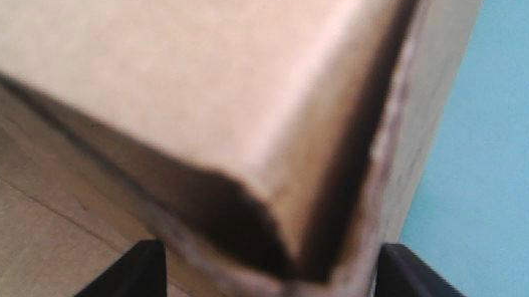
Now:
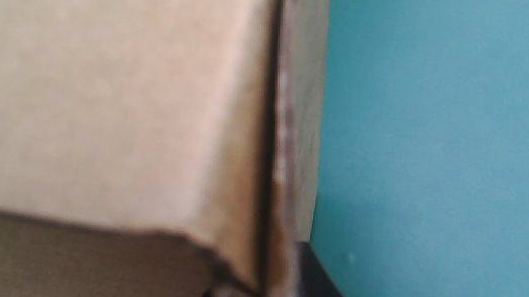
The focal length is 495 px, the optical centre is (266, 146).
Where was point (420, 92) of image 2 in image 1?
[489, 83]
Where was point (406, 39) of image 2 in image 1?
[482, 26]
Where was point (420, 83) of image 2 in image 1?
[490, 73]
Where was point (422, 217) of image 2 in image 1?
[471, 209]
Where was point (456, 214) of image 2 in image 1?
[507, 212]
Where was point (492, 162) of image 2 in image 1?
out of view
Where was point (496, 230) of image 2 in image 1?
out of view
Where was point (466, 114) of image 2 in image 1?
out of view
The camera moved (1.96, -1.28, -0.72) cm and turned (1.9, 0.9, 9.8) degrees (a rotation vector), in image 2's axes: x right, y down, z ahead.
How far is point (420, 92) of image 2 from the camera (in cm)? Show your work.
In image 1: (489, 83)
Lens distortion: small
Corrected for the turn = (489, 83) rotated by (-1.9, -0.9, -9.8) degrees = (466, 64)
Shift in x = 466 − 420 = 46 px
Pixels from centre = 466 − 266 = 200 px
Depth = (focal length × move right − pixels from centre × move ahead) / shift = (495 × 1.96 − 200 × (-0.72)) / 46 = (970.2 − (-144)) / 46 = 1114.2 / 46 = 24.2 cm
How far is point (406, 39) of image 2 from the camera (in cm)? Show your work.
In image 1: (482, 26)
Lens distortion: small
Corrected for the turn = (482, 26) rotated by (-1.9, -0.9, -9.8) degrees = (449, 10)
Shift in x = 449 − 406 = 43 px
Pixels from centre = 449 − 266 = 183 px
Depth = (focal length × move right − pixels from centre × move ahead) / shift = (495 × 1.96 − 183 × (-0.72)) / 43 = (970.2 − (-131.76)) / 43 = 1101.96 / 43 = 25.6 cm
